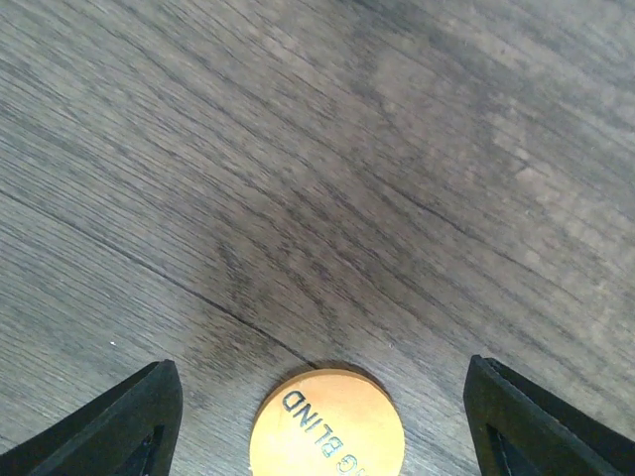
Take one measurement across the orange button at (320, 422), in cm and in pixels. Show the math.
Actual span ≈ 4.4 cm
Edge pixels: (255, 422), (400, 422)
Span in pixels = 400 − 255 = 145 px
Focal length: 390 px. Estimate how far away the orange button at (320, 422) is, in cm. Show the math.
Depth = focal length × actual span / span in pixels = 390 × 4.4 / 145 = 11.8 cm
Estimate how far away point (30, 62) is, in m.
0.107
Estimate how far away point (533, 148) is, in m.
0.121
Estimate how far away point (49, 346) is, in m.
0.112
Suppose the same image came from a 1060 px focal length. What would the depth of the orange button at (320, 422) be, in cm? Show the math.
Depth = focal length × actual span / span in pixels = 1060 × 4.4 / 145 = 32.2 cm
